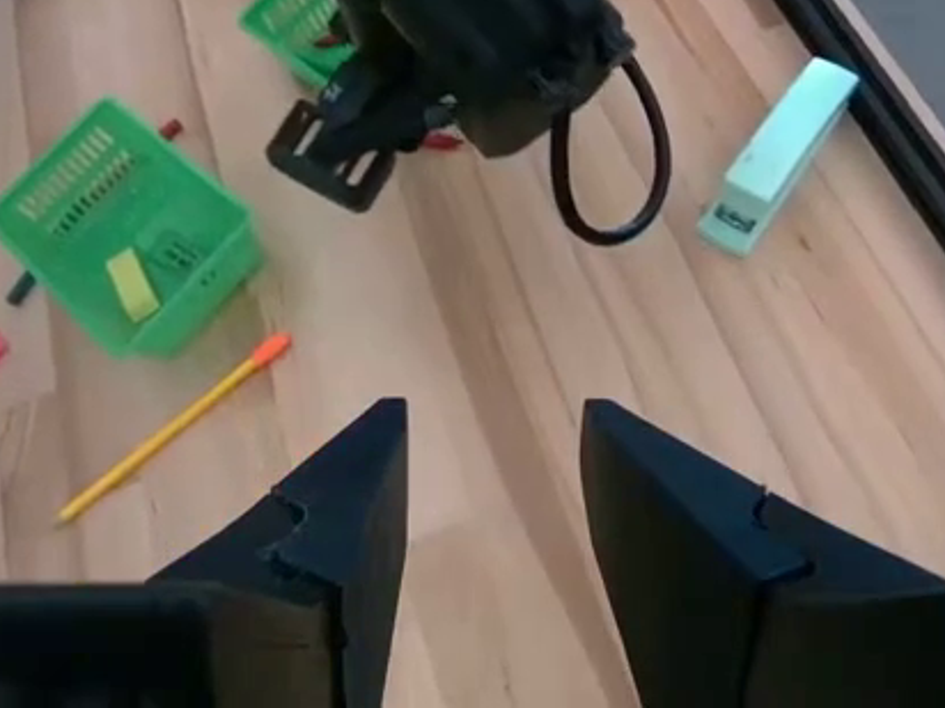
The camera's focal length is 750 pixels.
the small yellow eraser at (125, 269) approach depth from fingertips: 15 in
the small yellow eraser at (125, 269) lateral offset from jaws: Left: 8 in
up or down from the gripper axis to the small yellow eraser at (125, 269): Down
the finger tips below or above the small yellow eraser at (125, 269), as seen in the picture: Below
